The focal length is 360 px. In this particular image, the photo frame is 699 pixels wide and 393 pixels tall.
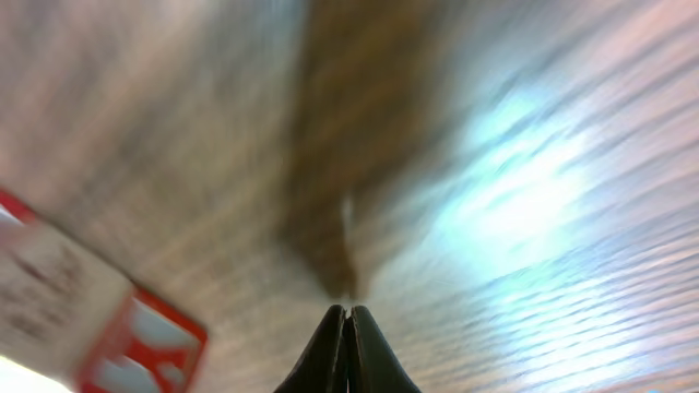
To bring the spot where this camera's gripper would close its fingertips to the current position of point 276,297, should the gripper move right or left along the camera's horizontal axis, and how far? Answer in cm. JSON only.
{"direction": "left", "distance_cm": 2.0}

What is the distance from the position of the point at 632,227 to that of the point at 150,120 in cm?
11.3

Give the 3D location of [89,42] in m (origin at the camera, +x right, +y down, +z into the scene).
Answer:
(-0.049, -0.029, 0.067)

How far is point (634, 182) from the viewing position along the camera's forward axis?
7.8 cm

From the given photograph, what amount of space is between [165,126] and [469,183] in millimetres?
68

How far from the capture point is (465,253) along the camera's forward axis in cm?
9.1

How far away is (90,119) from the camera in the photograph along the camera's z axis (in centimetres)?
7.5

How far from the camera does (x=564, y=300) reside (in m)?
0.098

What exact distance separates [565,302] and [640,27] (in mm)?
71

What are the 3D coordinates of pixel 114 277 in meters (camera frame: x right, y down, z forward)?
(-0.065, 0.023, 0.098)

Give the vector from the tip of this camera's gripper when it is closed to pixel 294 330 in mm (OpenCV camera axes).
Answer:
(-16, 8, 17)

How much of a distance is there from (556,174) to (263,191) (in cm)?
6.6

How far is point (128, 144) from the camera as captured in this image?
0.078 m

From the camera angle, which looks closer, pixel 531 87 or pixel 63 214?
pixel 531 87

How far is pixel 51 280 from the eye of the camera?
85 mm

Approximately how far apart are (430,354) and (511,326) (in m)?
0.027

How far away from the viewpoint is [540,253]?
0.294 feet

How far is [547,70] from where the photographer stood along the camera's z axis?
66mm

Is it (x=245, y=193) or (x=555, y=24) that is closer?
(x=555, y=24)

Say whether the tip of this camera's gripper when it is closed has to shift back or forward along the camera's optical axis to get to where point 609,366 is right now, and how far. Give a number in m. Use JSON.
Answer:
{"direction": "forward", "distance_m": 0.018}

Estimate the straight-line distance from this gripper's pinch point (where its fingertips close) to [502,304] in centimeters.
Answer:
4.5

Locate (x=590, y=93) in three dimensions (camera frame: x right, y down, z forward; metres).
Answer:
(0.047, -0.020, 0.067)

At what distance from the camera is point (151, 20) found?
0.064 m

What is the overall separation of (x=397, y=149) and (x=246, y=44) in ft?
0.119

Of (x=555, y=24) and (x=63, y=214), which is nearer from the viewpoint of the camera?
(x=555, y=24)
